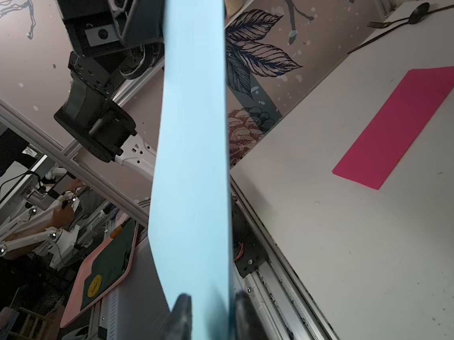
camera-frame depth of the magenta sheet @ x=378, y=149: 54 centimetres
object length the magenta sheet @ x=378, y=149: 30 centimetres
